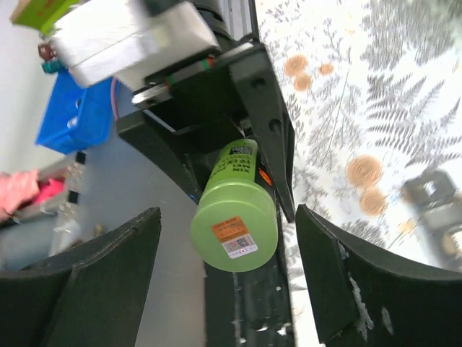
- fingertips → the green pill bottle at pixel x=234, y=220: 6 millimeters.
